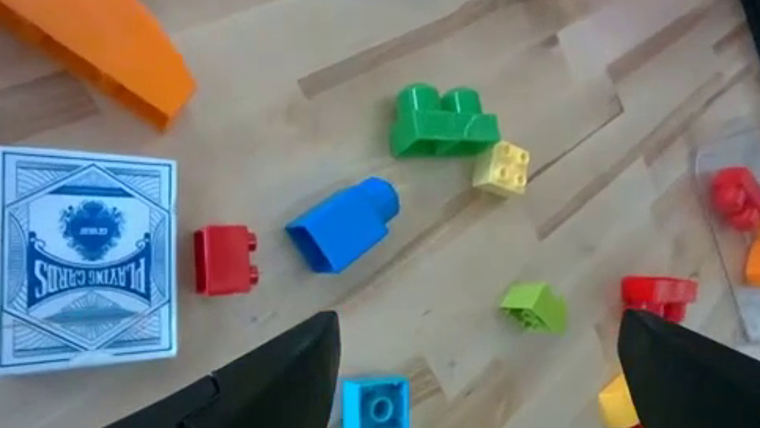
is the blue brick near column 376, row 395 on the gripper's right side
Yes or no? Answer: No.
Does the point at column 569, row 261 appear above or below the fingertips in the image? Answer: Above.
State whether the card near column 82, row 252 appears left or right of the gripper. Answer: Left.
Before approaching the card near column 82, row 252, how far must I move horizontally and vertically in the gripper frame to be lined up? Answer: Left by 16.1 centimeters / down by 2.2 centimeters.
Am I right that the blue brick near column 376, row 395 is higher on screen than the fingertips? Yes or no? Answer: No.
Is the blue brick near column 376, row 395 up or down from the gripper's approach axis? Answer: Down.
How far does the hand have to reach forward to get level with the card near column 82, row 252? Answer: 10.2 centimeters.
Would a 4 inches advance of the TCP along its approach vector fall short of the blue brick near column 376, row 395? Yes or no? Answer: Yes.
